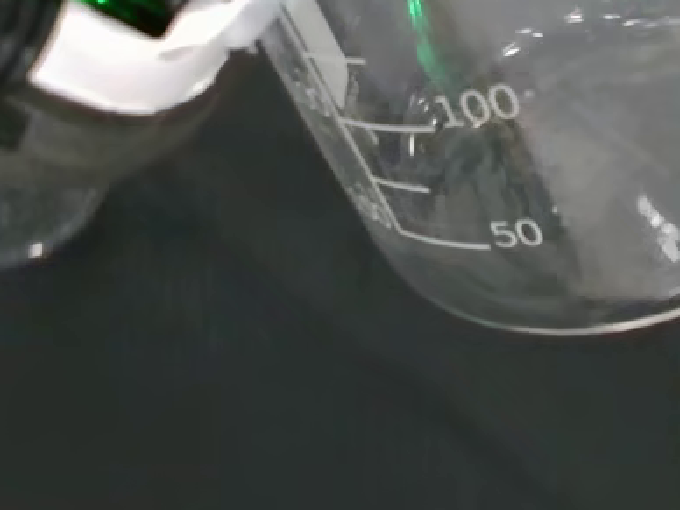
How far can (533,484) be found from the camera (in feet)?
0.955

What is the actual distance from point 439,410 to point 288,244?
6.0 centimetres

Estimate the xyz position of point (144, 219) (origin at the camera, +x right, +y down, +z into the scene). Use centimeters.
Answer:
(-5.1, -0.9, 28.0)

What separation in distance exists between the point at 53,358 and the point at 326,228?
7.9 cm

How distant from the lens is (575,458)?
29.5 centimetres

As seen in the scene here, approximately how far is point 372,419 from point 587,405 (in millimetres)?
62

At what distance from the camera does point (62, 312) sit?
0.271 metres

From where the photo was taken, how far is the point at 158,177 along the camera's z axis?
28.2 centimetres

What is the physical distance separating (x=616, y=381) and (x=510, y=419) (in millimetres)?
34

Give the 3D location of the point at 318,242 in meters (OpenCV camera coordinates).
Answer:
(-0.006, -0.003, 0.290)

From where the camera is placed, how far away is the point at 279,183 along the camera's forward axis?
11.42 inches

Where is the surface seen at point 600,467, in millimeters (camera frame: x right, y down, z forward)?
(71, 58, 296)

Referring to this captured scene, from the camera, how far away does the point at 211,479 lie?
27.2 centimetres

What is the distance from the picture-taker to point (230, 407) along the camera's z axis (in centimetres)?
27.7

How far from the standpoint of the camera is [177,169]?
0.284 m

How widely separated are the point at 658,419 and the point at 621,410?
0.44 inches

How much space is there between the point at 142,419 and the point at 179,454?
1.3 centimetres

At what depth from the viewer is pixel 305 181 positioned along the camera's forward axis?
29.2cm
